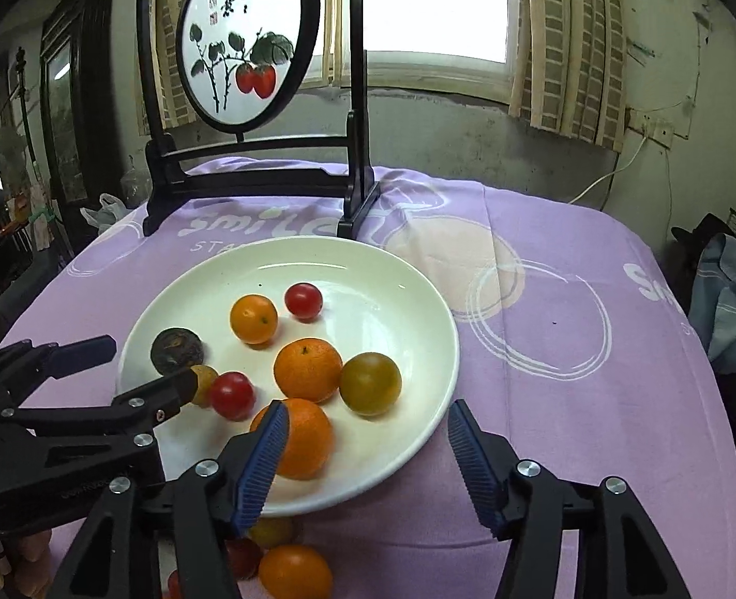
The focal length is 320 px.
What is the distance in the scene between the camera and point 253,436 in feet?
0.295

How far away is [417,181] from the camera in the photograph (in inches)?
18.45

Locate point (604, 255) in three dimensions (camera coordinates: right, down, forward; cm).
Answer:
(30.3, -6.3, 32.6)

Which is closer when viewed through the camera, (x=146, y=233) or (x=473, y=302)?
(x=473, y=302)

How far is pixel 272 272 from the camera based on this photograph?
11.95 inches

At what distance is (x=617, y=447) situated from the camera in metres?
0.159

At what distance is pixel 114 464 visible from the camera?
0.227ft

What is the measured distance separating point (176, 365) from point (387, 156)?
0.939 metres

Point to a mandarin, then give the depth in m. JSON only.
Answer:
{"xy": [307, 369], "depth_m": 0.185}

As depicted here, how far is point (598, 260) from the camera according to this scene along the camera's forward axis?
31.9 cm

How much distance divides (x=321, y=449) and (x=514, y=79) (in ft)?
2.930

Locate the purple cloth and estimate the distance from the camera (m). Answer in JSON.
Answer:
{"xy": [601, 412], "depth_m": 0.182}

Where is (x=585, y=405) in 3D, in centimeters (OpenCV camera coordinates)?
(16.4, 7.6, 18.9)

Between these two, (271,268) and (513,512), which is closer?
(513,512)

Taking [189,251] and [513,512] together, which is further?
[189,251]

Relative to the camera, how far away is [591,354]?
22.2cm

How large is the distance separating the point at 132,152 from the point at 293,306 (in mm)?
1552

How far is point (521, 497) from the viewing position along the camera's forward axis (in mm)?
65

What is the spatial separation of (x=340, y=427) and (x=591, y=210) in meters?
0.507
